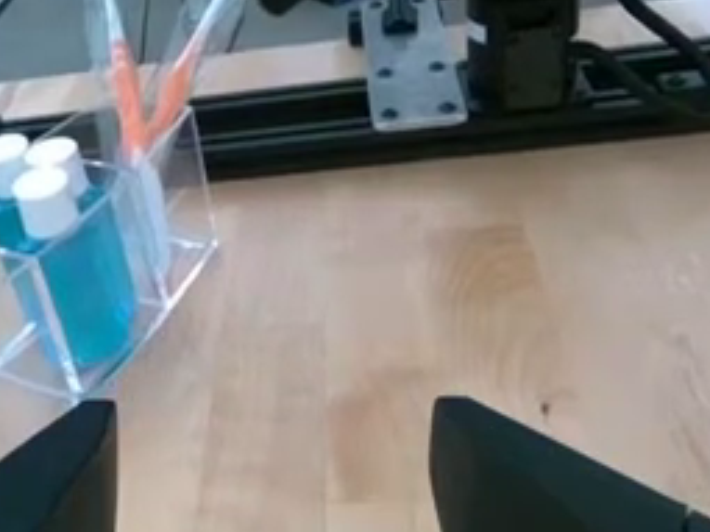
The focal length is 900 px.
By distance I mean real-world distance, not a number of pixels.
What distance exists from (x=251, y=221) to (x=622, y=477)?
15.31 inches

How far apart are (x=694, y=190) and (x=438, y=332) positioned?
154mm

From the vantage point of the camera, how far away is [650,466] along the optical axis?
0.326 metres

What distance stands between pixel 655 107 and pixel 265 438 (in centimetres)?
27.0

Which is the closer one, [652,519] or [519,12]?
[652,519]

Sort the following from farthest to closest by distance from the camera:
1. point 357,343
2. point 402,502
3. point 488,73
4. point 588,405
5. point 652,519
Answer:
1. point 488,73
2. point 357,343
3. point 588,405
4. point 402,502
5. point 652,519

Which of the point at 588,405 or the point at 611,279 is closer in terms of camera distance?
the point at 588,405

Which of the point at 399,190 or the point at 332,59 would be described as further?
the point at 332,59

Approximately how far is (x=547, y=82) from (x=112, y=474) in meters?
0.426

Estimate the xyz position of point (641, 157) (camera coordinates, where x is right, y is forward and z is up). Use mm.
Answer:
(139, 482, 54)

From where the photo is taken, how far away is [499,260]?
424 millimetres

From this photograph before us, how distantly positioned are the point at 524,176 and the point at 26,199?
0.834 ft

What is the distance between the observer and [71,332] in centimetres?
37.1

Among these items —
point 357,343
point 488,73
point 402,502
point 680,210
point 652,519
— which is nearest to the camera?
point 652,519

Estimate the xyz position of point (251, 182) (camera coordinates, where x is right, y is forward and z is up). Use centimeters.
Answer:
(-5.8, 49.6, 4.6)

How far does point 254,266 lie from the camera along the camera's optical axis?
1.424 feet

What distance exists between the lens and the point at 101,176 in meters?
0.367

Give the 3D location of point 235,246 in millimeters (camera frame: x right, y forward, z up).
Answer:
(-61, 449, 10)

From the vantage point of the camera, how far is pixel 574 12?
47.5 centimetres

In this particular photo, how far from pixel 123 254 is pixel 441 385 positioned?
0.460ft

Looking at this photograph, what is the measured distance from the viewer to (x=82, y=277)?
35.9cm

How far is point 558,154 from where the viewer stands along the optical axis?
1.613 feet

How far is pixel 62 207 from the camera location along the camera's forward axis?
13.45 inches
